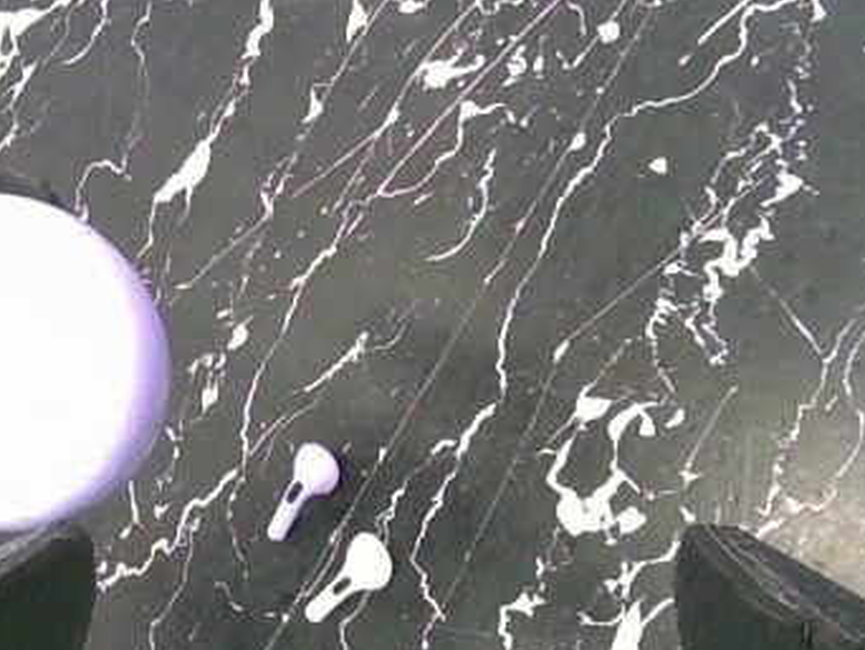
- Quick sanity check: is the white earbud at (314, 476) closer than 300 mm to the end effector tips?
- Yes
